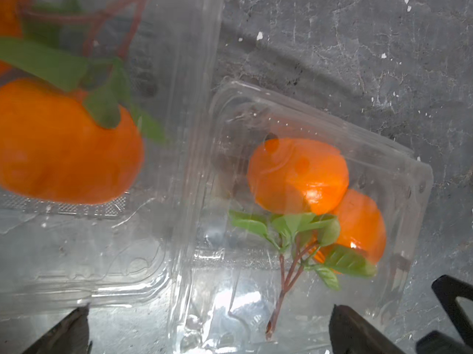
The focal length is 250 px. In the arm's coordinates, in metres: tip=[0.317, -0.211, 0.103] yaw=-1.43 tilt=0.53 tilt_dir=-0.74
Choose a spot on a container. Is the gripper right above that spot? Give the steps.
Container: at (228, 279)
Spot straight below the gripper: (160, 243)
Error right in the picture ≈ 0.055 m
Error up in the picture ≈ -0.038 m
Picture right, in the arm's axes = (cos(yaw), sin(yaw)) = (cos(-1.43), sin(-1.43)) = (0.140, -0.990)
Picture up, in the arm's axes = (-sin(yaw), cos(yaw)) = (0.990, 0.140)
Move = error right × picture right + error up × picture up = 0.055 × (0.140, -0.990) + (-0.038) × (0.990, 0.140) = (-0.030, -0.060) m
New position = tip + move = (0.317, -0.211) + (-0.030, -0.060) = (0.287, -0.271) m
Distance to move = √((-0.030)² + (-0.060)²) = 0.067 m
Lined up (within 0.02 m)? 0.067 ≥ 0.02, so no
